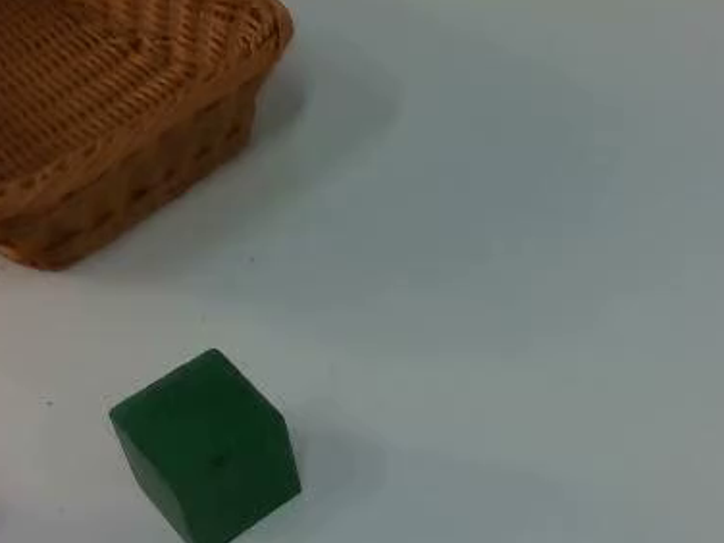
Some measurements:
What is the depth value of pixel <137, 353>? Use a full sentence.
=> In camera coordinates, pixel <137, 353> has a depth of 53.0cm.
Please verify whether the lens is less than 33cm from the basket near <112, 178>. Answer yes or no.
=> no
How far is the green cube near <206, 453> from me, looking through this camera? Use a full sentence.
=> From where the picture was taken, the green cube near <206, 453> is about 42.5cm away.
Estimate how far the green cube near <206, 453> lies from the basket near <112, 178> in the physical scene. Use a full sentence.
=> As the crow flies, the basket near <112, 178> to the green cube near <206, 453> is 17.3cm.
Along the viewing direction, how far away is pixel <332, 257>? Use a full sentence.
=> From the viewpoint of this photo, pixel <332, 257> is 56.3cm away.
